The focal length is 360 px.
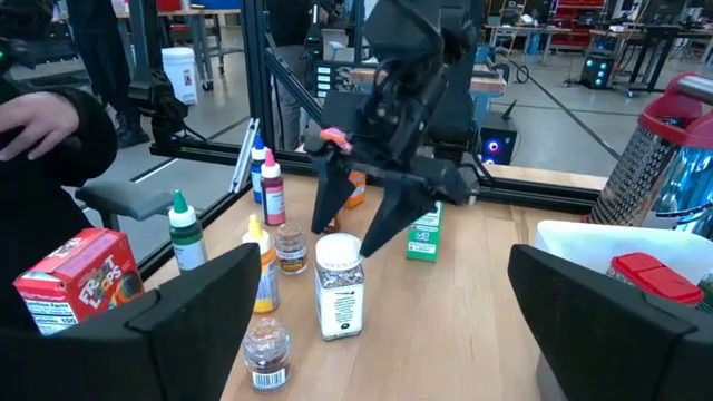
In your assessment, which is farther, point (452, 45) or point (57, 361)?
point (452, 45)

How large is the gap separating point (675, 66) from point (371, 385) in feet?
21.772

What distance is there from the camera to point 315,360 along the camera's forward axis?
35.5 centimetres

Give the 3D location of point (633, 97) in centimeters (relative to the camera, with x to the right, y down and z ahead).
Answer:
(388.9, -140.3, 499.3)

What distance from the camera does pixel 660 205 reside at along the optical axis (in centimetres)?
45.0

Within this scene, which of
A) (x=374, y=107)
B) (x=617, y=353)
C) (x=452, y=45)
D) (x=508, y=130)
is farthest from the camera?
(x=508, y=130)

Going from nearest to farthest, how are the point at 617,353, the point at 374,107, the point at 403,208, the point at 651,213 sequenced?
the point at 617,353, the point at 374,107, the point at 403,208, the point at 651,213

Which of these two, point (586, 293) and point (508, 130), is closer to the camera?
point (586, 293)

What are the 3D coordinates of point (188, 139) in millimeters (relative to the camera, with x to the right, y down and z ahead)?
(-374, -132, 813)

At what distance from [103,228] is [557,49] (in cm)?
640.6

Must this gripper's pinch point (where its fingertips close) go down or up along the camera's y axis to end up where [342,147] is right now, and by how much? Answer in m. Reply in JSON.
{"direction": "up", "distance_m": 0.071}

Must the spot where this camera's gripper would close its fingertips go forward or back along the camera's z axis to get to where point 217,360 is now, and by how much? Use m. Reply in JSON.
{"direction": "back", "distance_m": 0.028}

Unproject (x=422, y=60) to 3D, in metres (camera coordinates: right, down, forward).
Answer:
(0.057, -0.115, 0.303)

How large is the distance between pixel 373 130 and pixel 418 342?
8.84 inches

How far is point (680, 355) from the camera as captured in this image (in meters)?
0.058

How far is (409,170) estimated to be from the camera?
1.039 feet

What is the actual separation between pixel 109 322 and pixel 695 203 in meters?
0.587

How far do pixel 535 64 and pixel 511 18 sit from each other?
1118mm

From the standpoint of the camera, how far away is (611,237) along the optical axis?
1.401 feet

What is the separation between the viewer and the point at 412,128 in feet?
1.103

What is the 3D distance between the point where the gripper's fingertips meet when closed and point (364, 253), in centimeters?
21.5

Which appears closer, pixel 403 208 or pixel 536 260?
pixel 536 260

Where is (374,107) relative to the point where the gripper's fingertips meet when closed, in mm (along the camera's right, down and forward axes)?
(6, -94, 194)

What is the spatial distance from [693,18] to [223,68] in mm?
6037

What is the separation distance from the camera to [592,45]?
16.389ft

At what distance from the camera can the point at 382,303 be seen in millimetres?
427

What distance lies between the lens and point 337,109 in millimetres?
315
